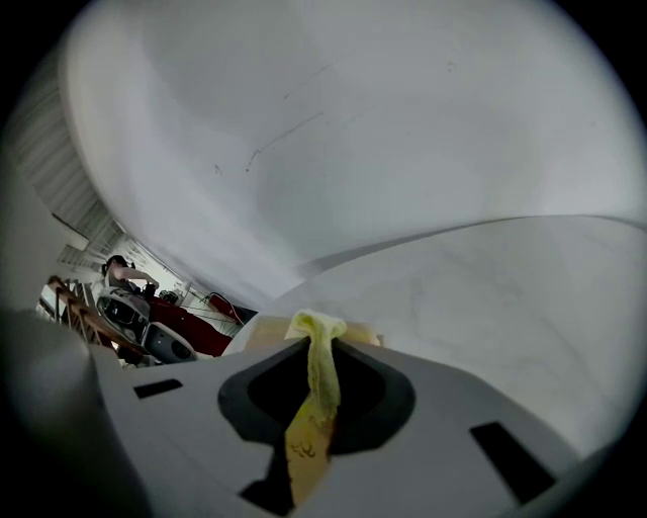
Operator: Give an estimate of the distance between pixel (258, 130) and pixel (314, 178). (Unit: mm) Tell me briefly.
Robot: The distance from pixel (258, 130) to pixel (314, 178) is 93 mm.
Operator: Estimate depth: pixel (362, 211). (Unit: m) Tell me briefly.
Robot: The distance between the lens and pixel (362, 211) is 0.198 m.
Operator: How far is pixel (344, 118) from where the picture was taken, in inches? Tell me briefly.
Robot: The distance between the lens and pixel (344, 118) is 4.5 in.
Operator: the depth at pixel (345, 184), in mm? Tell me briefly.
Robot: Pixel (345, 184) lies at roughly 174 mm from the camera.
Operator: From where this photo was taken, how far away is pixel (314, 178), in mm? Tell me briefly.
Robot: Measured from the camera, pixel (314, 178) is 180 mm away.
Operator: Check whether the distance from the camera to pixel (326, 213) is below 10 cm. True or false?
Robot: false
